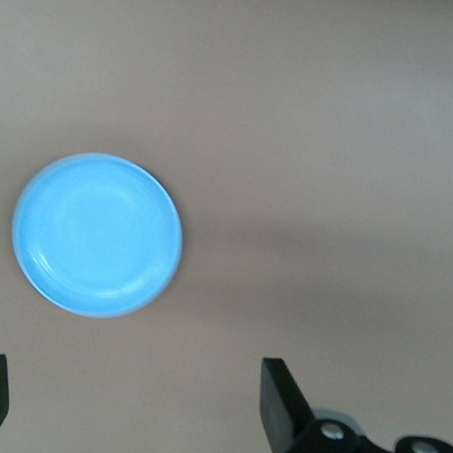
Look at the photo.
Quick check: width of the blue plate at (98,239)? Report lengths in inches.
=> Probably around 8.0in.
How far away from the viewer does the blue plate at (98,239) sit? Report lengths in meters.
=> Roughly 0.528m.
